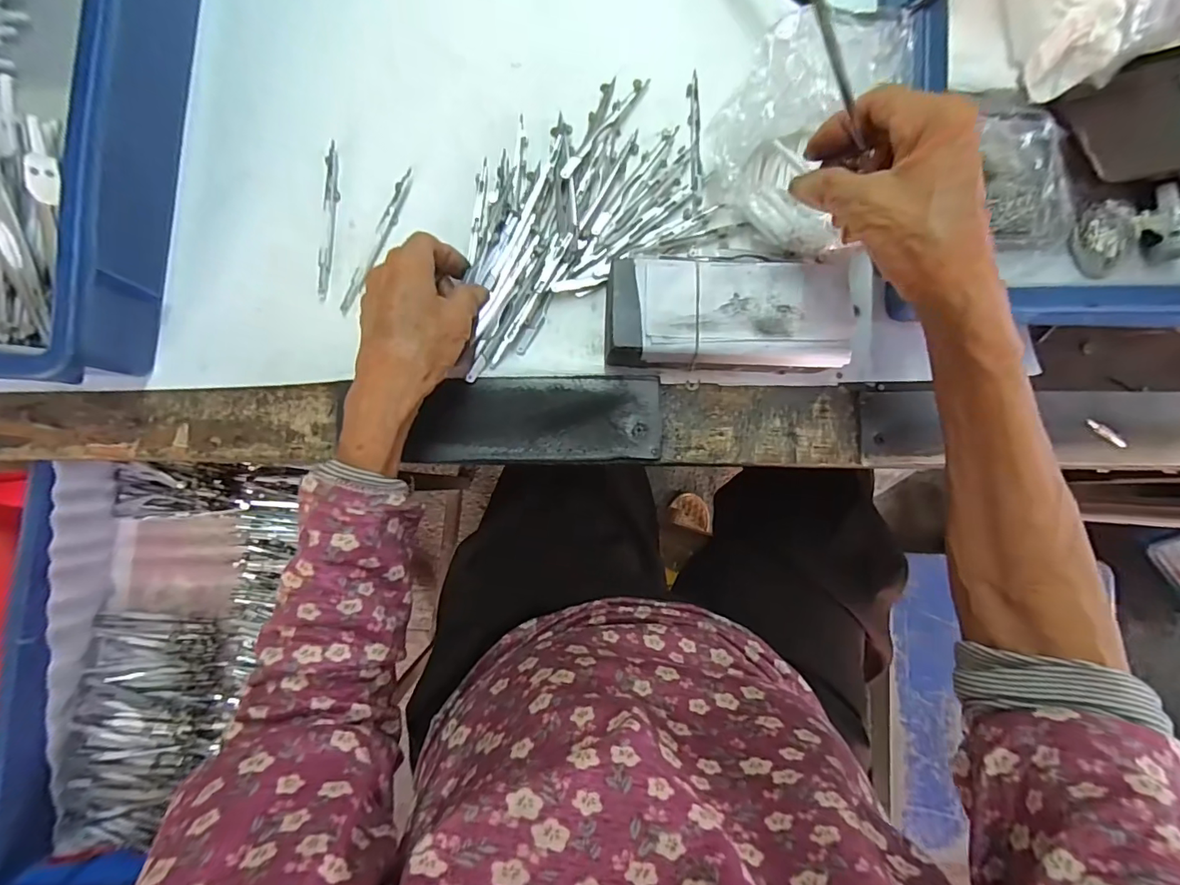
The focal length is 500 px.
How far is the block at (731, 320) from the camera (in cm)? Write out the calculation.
Edges: (605, 310), (855, 317)
Actual size ≈ 16.4 cm
Size in pixels = √((855 − 605)² + (317 − 310)²) = 250 px
Distance = focal length × actual size / size in pixels = 500 × 16.4 / 250 = 32.8 cm
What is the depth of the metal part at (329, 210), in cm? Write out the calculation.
Edges: (334, 140), (324, 301)
Actual size ≈ 11.2 cm
Size in pixels = √((334 − 324)² + (301 − 140)²) = 161 px
Distance = focal length × actual size / size in pixels = 500 × 11.2 / 161 = 34.8 cm
